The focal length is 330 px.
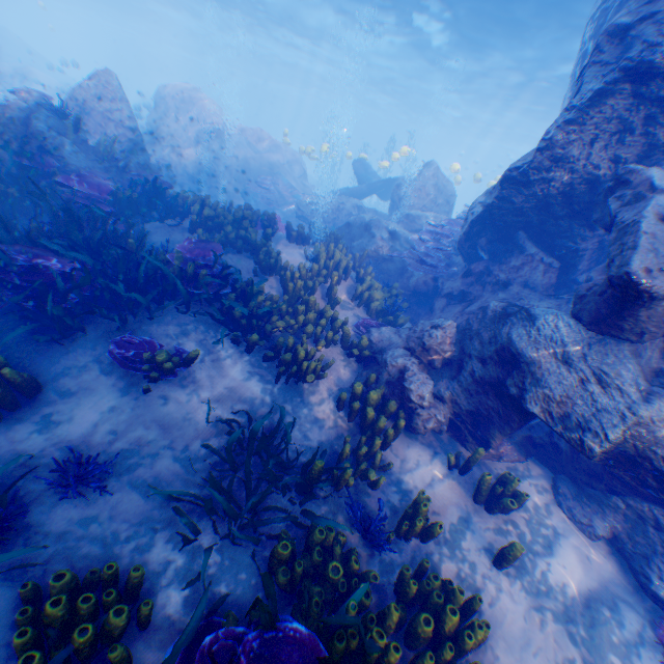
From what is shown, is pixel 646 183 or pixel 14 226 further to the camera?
pixel 14 226

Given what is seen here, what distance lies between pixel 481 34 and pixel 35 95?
2312cm

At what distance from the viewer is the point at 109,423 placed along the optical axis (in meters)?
4.62

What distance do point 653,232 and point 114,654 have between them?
22.7 ft

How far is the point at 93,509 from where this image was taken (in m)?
3.86

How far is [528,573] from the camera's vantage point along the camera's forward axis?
4.66 meters

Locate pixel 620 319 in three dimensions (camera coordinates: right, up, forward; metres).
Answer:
(3.72, 0.17, 4.27)

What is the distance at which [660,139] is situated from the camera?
17.3ft

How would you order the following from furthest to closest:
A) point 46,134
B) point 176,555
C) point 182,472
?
1. point 46,134
2. point 182,472
3. point 176,555

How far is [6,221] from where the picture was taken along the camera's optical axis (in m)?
5.76

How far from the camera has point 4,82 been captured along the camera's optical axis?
27.3m

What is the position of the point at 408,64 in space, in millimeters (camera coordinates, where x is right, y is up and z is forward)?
(6708, 23499, 29203)

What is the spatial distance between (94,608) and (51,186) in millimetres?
9149

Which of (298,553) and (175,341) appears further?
(175,341)

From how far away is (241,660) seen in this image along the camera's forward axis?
8.54 feet

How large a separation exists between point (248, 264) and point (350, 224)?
5.04 metres

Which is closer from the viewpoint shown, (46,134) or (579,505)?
(579,505)

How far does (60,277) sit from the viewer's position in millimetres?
5035

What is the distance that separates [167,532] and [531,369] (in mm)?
5223

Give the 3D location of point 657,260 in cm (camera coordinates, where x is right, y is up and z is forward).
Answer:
(373, 81, 381)

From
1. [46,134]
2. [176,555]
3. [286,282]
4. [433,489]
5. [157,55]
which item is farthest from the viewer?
[157,55]

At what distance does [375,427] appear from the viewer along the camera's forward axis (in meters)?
5.54

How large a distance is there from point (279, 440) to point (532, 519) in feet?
14.0
